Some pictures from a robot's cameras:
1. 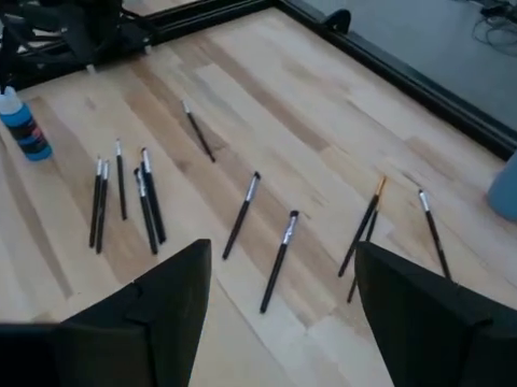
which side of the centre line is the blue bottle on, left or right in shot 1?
Left
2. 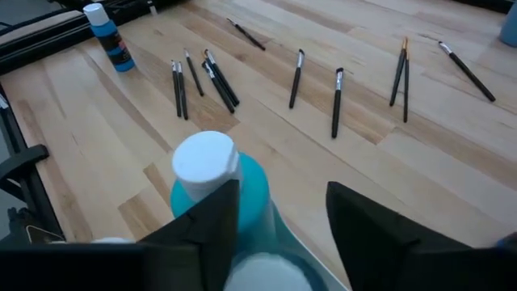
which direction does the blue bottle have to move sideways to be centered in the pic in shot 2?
Right
